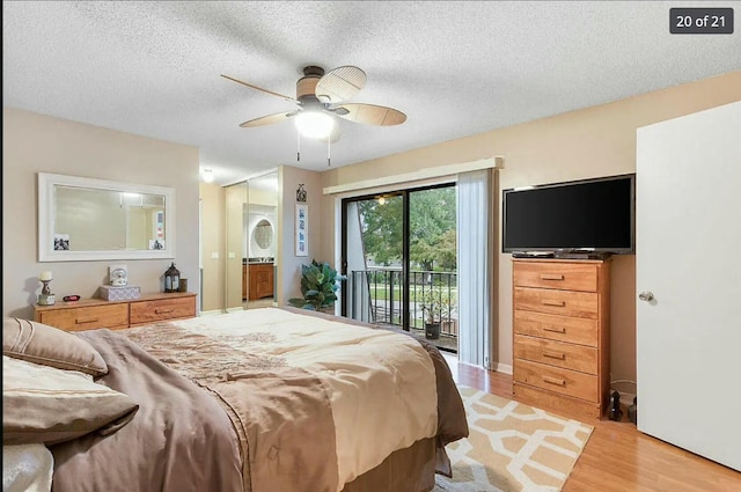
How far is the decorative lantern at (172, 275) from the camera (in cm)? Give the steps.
Opposite edges: (172, 262), (172, 292)
Actual size ≈ 32.1 cm
Apparent size = 292 - 262 = 30 px
Focal length ≈ 380 px
Depth = focal length * actual size / apparent size = 380 * 32.1 / 30 = 406.6 cm
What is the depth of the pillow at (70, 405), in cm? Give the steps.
Opposite edges: (2, 403), (138, 404)
Actual size ≈ 35.8 cm
Apparent size = sqrt((138 - 2)^2 + (404 - 403)^2) = 136 px
Depth = focal length * actual size / apparent size = 380 * 35.8 / 136 = 100.0 cm
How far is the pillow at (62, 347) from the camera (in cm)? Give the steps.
Opposite edges: (3, 336), (105, 361)
Actual size ≈ 37.9 cm
Apparent size = sqrt((105 - 3)^2 + (361 - 336)^2) = 105 px
Depth = focal length * actual size / apparent size = 380 * 37.9 / 105 = 137.2 cm
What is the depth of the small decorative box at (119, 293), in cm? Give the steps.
Opposite edges: (98, 293), (140, 293)
Actual size ≈ 38.6 cm
Apparent size = 140 - 98 = 42 px
Depth = focal length * actual size / apparent size = 380 * 38.6 / 42 = 349.2 cm
